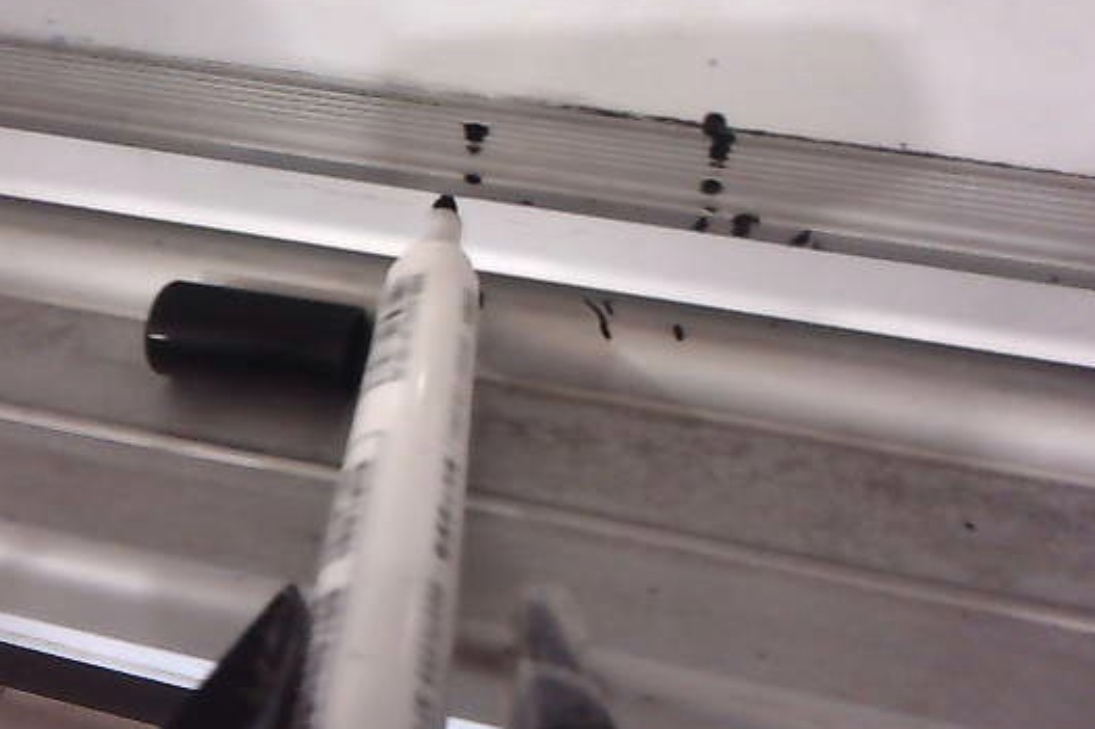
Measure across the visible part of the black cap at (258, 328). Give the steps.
Physical size ≈ 1.4 cm
Opposite edges: (251, 382), (263, 292)
Apparent size = √((263 - 251)² + (382 - 292)²) = 91 px
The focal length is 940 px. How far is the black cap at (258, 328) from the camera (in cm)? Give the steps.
Distance = focal length × physical size / apparent size = 940 × 1.4 / 91 = 14.5 cm
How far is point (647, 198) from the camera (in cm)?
14.9
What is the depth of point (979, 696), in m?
0.11
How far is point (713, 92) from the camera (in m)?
0.14
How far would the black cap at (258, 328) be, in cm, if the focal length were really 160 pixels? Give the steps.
Distance = focal length × physical size / apparent size = 160 × 1.4 / 91 = 2.5 cm
